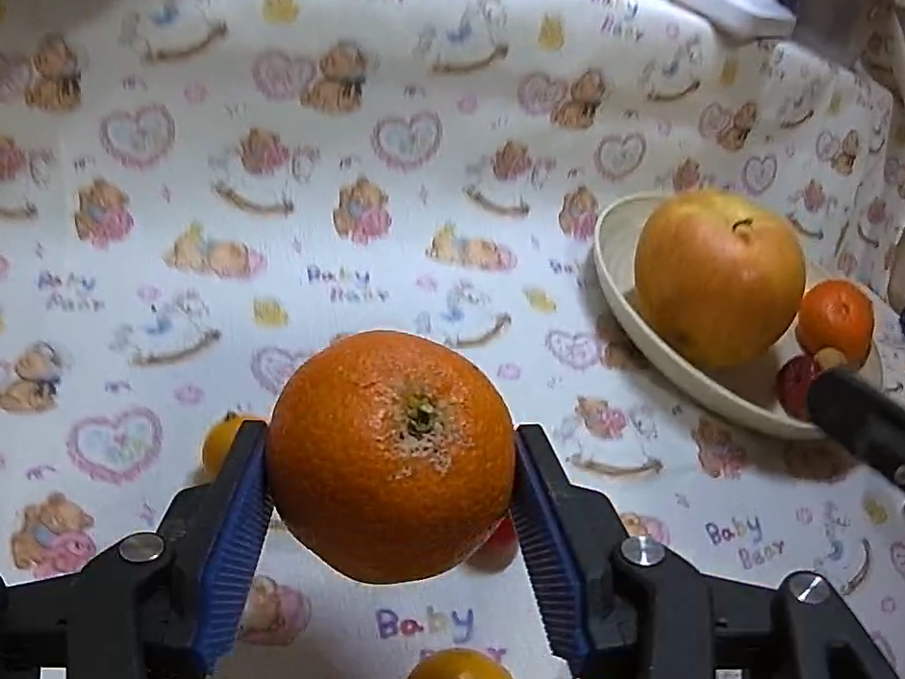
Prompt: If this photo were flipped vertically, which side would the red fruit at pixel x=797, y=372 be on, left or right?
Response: Right.

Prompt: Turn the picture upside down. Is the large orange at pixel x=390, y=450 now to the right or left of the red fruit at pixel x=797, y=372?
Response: Right.

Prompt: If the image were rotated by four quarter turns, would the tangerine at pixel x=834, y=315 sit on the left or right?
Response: Right.

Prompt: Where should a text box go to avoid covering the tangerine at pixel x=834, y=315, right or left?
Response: Left.

